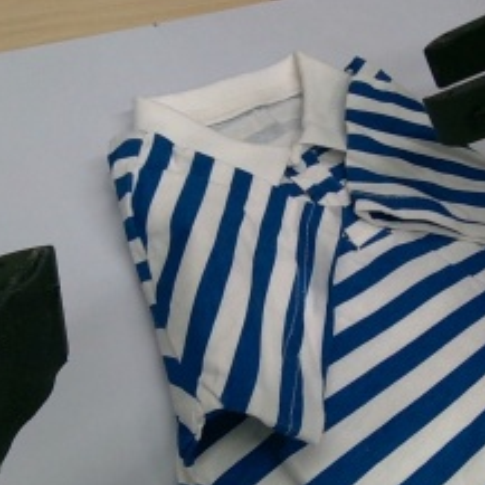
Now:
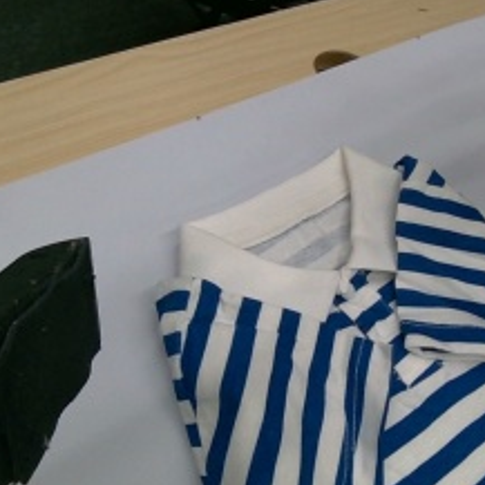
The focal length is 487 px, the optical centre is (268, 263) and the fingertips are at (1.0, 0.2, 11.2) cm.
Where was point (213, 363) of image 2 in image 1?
[164, 199]
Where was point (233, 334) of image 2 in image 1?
[185, 180]
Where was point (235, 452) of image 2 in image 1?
[185, 272]
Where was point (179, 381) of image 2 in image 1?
[130, 219]
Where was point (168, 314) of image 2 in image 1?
[120, 160]
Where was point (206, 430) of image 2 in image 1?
[157, 263]
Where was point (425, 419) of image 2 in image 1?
[375, 275]
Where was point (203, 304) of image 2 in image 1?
[156, 153]
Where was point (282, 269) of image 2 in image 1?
[236, 143]
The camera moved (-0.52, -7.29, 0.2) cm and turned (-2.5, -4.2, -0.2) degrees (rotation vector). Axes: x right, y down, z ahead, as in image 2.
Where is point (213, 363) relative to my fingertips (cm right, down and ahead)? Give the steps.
Match in image 1: (164, 199)
Lens distortion: small
Corrected for the turn = (164, 199) rotated by (2.5, 4.2, 0.2) degrees = (201, 178)
Disparity in y = 178 - 363 = -185 px
Pixels from centre = 178 - 263 = -85 px
Depth = (focal length * move down - pixels from centre * move ahead) / disparity = (487 * (-7.29) - (-85) * 0.2) / (-185) = (-3550.23 - (-17)) / (-185) = -3533.23 / (-185) = 19.1 cm
Right of the camera = (x - centre x) * depth / focal length = (213 - 268) * 19.1 / 487 = -2.2 cm
Down from the camera = (y - centre y) * depth / focal length = (363 - 263) * 19.1 / 487 = 3.9 cm
From the fingertips = (right, down, depth) - fingertips = (-2.2, 3.9, 19.1) - (1.0, 0.2, 11.2) = (-3.2, 3.7, 7.9) cm
Would the fingertips close on that exact spot? no
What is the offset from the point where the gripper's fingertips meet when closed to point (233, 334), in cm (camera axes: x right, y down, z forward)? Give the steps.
Match in image 1: (185, 180)
Lens distortion: small
Corrected for the turn = (185, 180) rotated by (2.5, 4.2, 0.2) degrees = (221, 159)
Disparity in y = 159 - 334 = -175 px
Pixels from centre = 159 - 263 = -104 px
Depth = (focal length * move down - pixels from centre * move ahead) / disparity = (487 * (-7.29) - (-104) * 0.2) / (-175) = (-3550.23 - (-20.8)) / (-175) = -3529.43 / (-175) = 20.2 cm
Right of the camera = (x - centre x) * depth / focal length = (233 - 268) * 20.2 / 487 = -1.5 cm
Down from the camera = (y - centre y) * depth / focal length = (334 - 263) * 20.2 / 487 = 2.9 cm
From the fingertips = (right, down, depth) - fingertips = (-1.5, 2.9, 20.2) - (1.0, 0.2, 11.2) = (-2.5, 2.7, 9.0) cm
Would the fingertips close on that exact spot? no
